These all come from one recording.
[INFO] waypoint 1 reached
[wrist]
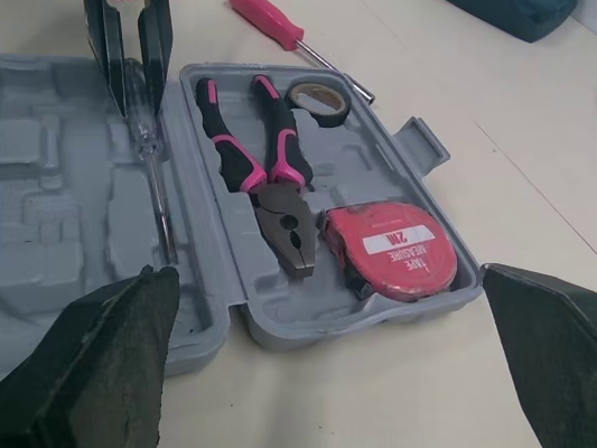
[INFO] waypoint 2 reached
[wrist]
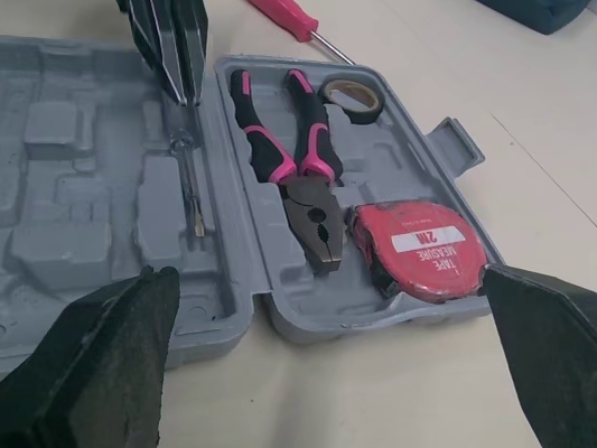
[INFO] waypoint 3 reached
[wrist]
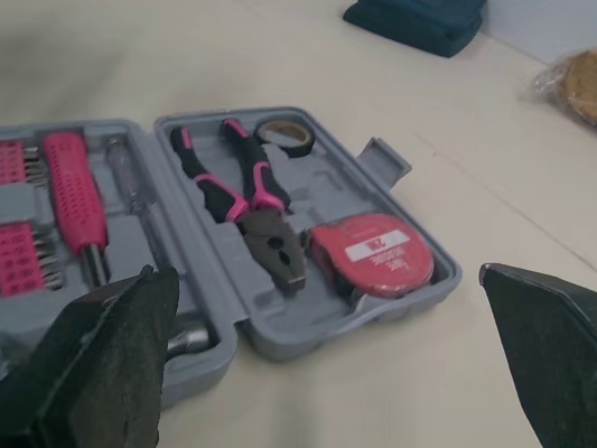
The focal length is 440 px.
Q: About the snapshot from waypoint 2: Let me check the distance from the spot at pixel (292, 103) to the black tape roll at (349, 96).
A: It's about 45 millimeters.
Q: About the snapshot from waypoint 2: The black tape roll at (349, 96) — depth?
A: Approximately 302 millimeters.
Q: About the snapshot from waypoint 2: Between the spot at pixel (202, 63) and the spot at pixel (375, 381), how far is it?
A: Around 162 millimeters, point to point.
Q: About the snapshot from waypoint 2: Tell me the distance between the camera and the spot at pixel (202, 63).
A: It's about 209 millimeters away.
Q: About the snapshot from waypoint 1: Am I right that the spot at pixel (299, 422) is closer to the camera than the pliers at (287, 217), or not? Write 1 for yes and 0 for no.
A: 1
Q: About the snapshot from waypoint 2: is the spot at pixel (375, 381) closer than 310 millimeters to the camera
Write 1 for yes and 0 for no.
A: 1
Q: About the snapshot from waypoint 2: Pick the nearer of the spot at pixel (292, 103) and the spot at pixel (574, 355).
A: It looks like the spot at pixel (574, 355) is nearer.
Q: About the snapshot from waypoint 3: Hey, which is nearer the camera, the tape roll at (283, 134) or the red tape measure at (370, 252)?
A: Going with the red tape measure.
